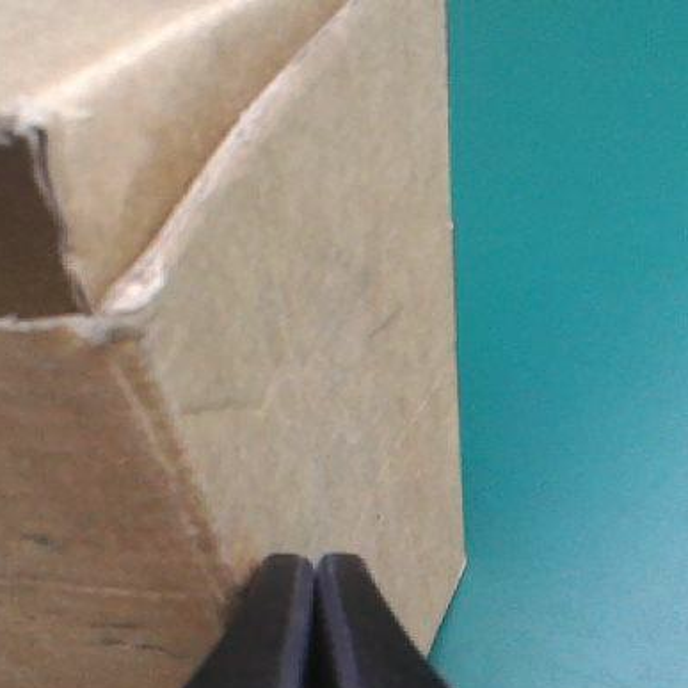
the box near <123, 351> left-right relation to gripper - left
